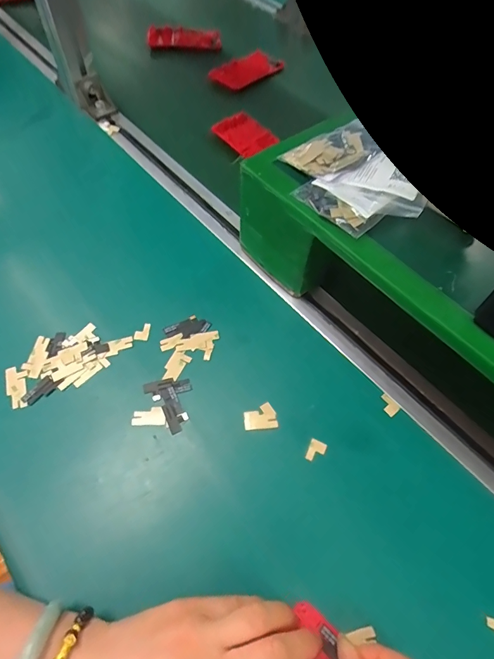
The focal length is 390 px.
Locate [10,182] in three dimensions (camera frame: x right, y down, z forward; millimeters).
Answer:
(-431, -267, 714)

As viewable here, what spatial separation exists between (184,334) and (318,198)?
168mm

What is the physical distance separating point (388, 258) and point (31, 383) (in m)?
0.310

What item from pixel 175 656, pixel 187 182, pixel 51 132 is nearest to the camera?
pixel 175 656

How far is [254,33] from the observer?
118.4 centimetres

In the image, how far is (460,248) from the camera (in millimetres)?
302

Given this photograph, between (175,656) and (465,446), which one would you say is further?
(465,446)

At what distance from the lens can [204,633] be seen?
21.9cm

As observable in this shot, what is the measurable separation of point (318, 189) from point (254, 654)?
306 mm

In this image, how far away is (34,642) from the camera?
20.5cm

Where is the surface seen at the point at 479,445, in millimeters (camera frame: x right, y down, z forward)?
(194, 96, 327)

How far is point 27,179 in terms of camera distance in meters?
0.722

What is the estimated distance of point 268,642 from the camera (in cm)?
21.8

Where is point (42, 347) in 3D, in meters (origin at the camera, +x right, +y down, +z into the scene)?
(-0.187, 0.017, 0.359)

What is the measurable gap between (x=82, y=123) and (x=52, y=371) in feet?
1.475

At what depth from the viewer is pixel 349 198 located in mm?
298

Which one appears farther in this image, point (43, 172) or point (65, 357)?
point (43, 172)

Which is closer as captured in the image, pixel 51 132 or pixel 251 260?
pixel 251 260

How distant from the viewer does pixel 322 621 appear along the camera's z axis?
258 millimetres

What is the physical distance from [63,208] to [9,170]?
0.553 ft

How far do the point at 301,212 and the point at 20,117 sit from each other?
1.573 feet

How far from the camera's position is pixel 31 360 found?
0.350m

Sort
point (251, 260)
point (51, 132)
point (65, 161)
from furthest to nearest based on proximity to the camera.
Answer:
1. point (65, 161)
2. point (51, 132)
3. point (251, 260)
